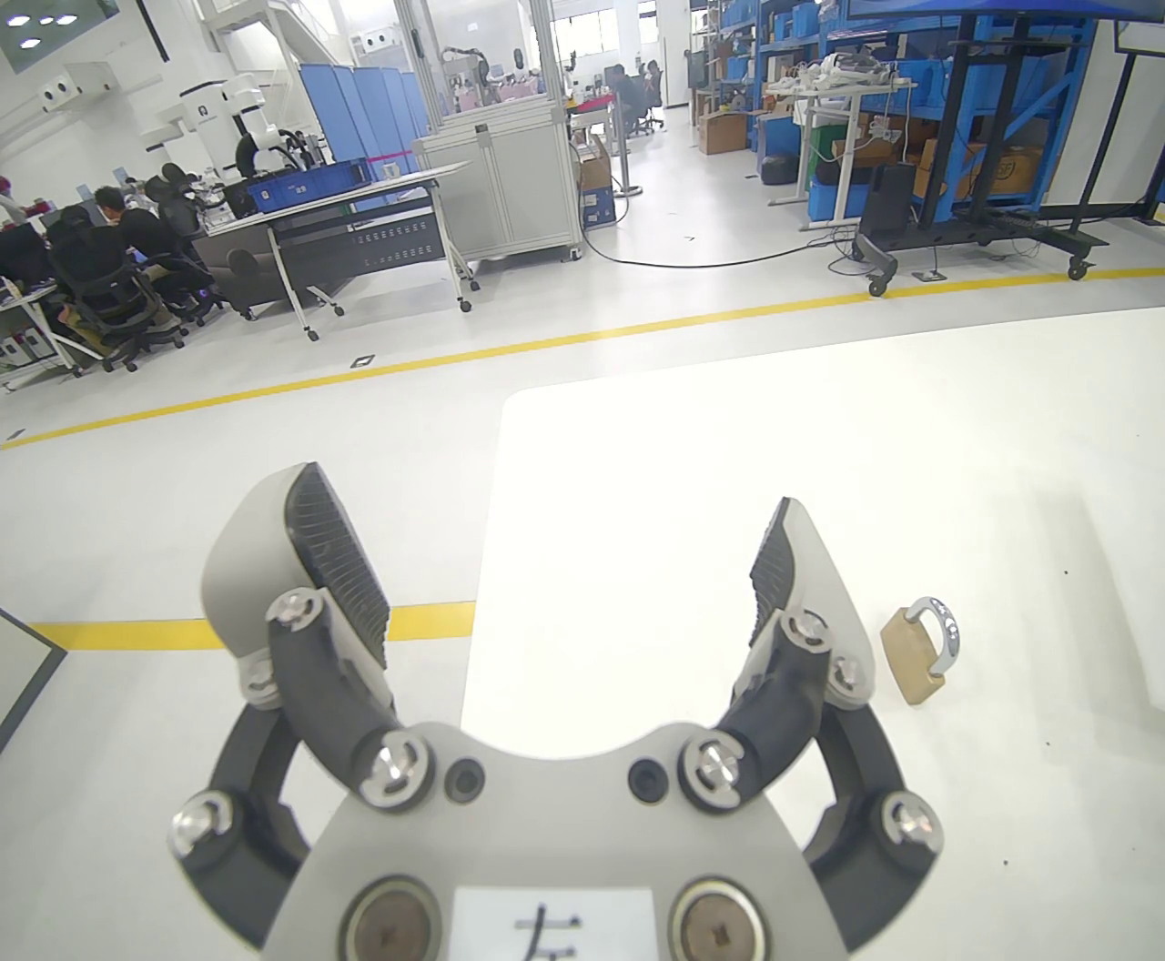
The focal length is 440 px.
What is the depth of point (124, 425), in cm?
237.0
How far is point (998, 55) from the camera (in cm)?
147.3
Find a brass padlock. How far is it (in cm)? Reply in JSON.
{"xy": [920, 672], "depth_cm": 22.9}
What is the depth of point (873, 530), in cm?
32.0
